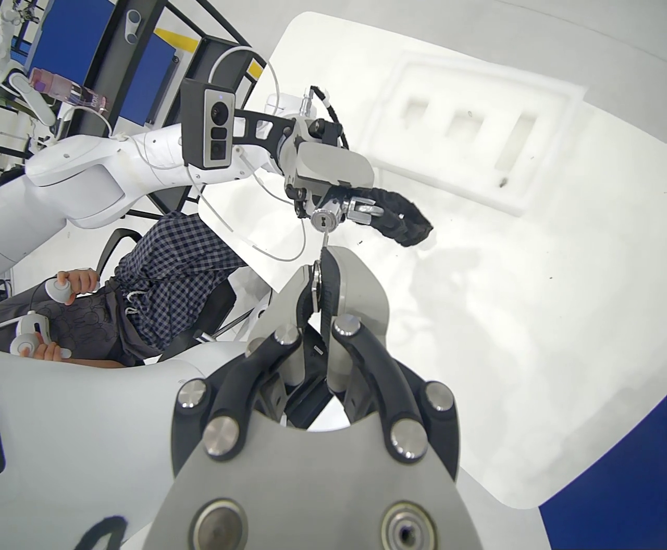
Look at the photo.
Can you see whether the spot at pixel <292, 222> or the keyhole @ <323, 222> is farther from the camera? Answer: the spot at pixel <292, 222>
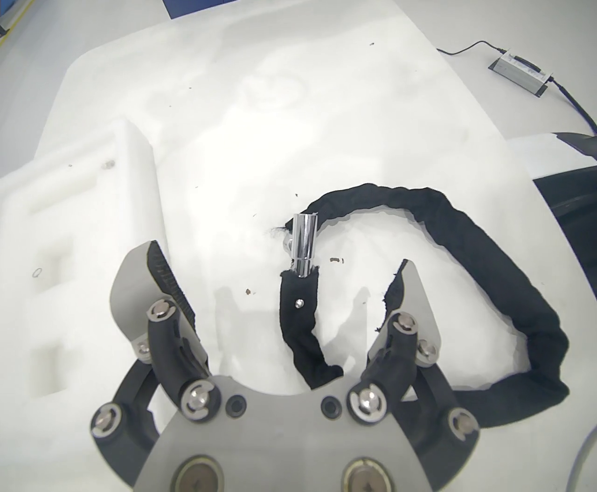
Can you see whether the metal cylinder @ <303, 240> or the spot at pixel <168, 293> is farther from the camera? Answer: the metal cylinder @ <303, 240>
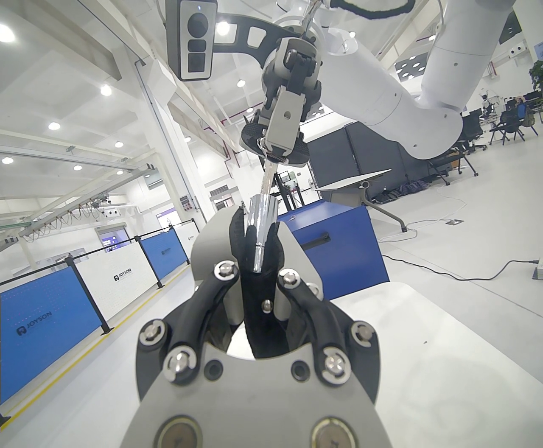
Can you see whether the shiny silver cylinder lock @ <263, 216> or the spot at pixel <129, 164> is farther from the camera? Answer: the spot at pixel <129, 164>
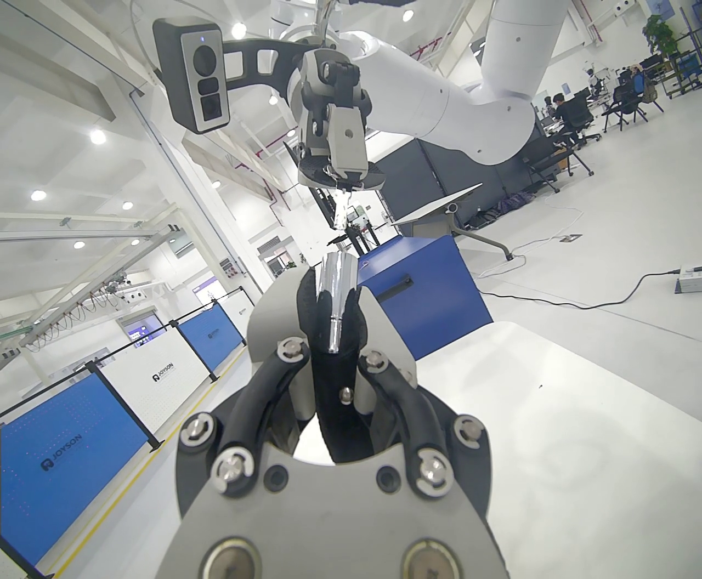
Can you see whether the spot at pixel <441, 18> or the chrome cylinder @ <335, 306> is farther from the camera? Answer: the spot at pixel <441, 18>
